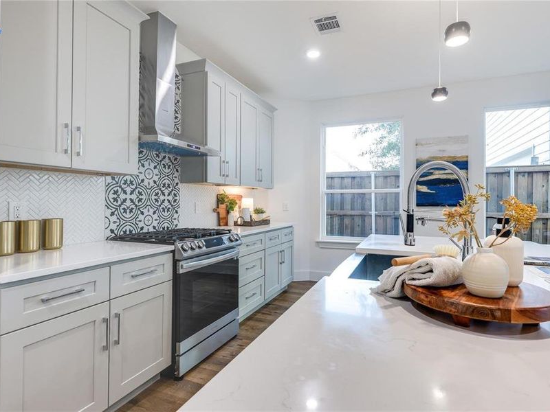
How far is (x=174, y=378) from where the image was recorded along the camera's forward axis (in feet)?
6.67

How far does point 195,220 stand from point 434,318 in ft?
9.06

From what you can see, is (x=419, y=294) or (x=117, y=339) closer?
(x=419, y=294)

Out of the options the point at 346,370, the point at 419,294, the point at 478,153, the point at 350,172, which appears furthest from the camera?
the point at 350,172

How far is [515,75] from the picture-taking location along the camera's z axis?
3.60 metres

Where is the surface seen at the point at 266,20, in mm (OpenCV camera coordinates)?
(-71, -1557, 2544)

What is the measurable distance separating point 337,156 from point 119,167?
329cm

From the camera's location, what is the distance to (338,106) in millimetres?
4482

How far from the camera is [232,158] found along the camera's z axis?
3.30 metres

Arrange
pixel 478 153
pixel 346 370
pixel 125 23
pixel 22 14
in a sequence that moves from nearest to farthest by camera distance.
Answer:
1. pixel 346 370
2. pixel 22 14
3. pixel 125 23
4. pixel 478 153

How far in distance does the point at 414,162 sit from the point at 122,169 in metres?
3.54

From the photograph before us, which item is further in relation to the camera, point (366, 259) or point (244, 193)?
point (244, 193)

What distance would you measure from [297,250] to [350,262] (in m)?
3.01

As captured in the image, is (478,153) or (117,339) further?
(478,153)

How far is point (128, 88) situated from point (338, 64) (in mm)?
2249

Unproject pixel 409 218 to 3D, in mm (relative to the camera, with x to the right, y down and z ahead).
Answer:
(924, 83, 2064)

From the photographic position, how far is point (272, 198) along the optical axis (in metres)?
4.59

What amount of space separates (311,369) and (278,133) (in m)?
4.24

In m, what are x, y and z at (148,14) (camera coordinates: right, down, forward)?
(-1.00, -1.52, 2.41)

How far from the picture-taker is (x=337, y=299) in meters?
0.97

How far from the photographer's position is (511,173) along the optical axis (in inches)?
146

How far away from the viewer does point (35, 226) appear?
1.69 m

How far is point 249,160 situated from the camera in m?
3.64
